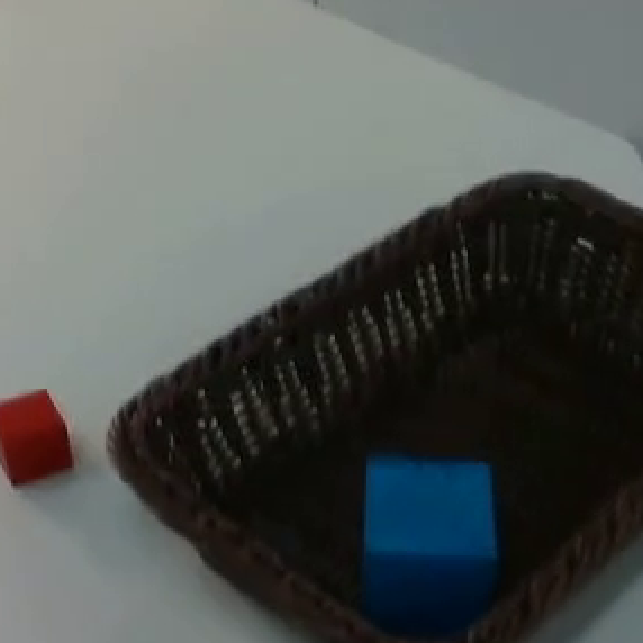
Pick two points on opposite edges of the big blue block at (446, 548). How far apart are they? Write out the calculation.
Physical size ≈ 4.8 cm
Endpoints: (366, 546), (496, 550)
Size in pixels = √((496 − 366)² + (550 − 546)²) = 130 px
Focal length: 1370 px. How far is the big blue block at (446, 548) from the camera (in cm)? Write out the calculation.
Depth = focal length × physical size ÷ size in pixels = 1370 × 4.8 ÷ 130 = 50.6 cm
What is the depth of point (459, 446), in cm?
63.4
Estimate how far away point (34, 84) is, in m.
0.910
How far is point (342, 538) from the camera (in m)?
0.588
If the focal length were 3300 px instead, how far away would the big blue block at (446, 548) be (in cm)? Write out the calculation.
Depth = focal length × physical size ÷ size in pixels = 3300 × 4.8 ÷ 130 = 121.8 cm
